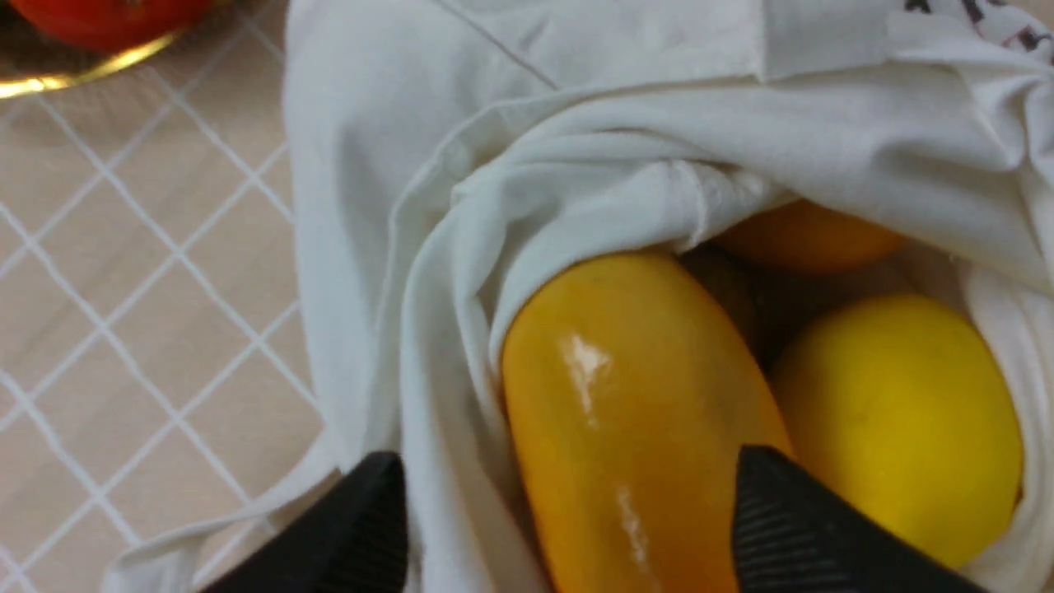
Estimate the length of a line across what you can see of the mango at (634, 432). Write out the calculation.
Real size ~ 6.2 cm
Opposite edges: (519, 461), (772, 398)
Size in the image = sqrt((772 - 519)**2 + (461 - 398)**2) = 261 px
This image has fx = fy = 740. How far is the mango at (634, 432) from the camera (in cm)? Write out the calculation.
Distance from the camera = focal length * real size / size in the image = 740 * 6.2 / 261 = 17.6 cm
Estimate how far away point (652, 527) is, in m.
0.163
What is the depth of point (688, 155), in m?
0.178
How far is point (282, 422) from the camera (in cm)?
24.9
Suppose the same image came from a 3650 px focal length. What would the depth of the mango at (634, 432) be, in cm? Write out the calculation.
Distance from the camera = focal length * real size / size in the image = 3650 * 6.2 / 261 = 86.7 cm
